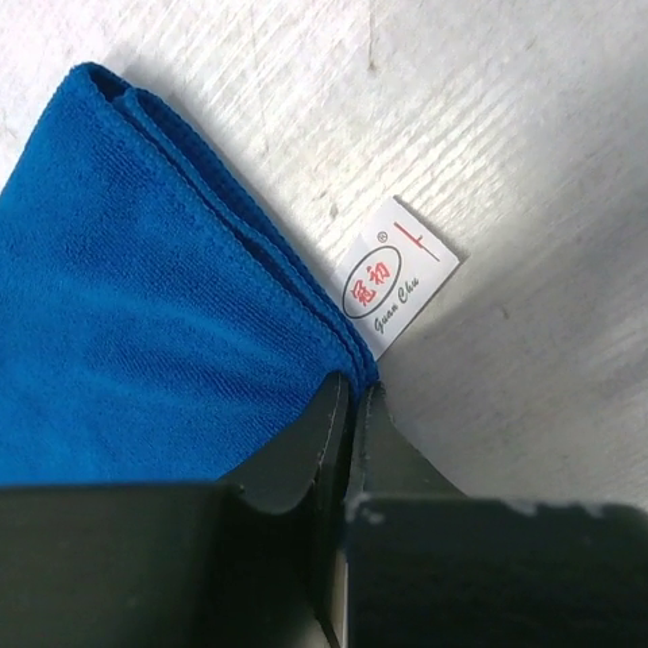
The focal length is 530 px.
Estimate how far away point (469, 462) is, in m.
0.153
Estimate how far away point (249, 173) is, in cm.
14.6
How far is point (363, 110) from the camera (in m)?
0.132
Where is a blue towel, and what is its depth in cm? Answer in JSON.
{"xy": [139, 331], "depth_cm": 15.9}
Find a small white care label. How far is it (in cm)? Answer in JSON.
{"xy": [392, 270], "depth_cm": 14.3}
